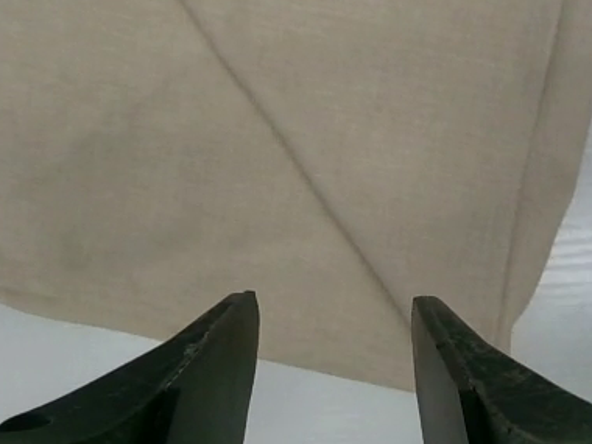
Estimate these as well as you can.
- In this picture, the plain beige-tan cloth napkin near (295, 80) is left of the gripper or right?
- The answer is left.
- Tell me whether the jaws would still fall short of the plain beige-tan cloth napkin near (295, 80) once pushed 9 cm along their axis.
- yes
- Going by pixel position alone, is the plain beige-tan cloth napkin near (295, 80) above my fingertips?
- Yes.
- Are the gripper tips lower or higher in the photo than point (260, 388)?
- The gripper tips are higher in the photo.
